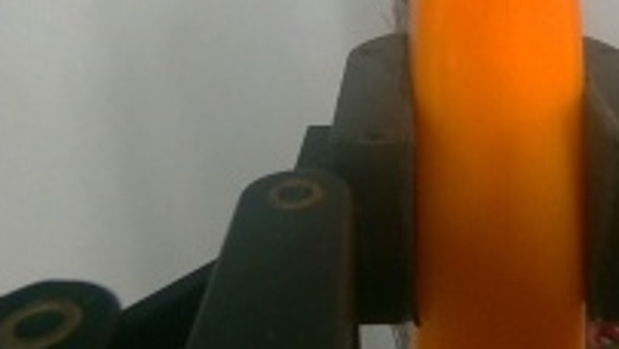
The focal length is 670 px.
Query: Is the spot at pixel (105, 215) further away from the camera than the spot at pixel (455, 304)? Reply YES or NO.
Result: YES.
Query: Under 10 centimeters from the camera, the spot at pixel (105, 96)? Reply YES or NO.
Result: NO.
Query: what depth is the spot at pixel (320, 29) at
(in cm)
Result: 17.7
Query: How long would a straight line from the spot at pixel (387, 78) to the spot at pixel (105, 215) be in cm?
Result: 11.5
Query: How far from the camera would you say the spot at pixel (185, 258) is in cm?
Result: 18.2
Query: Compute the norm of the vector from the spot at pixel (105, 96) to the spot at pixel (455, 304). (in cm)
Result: 13.0
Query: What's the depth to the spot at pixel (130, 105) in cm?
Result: 18.6
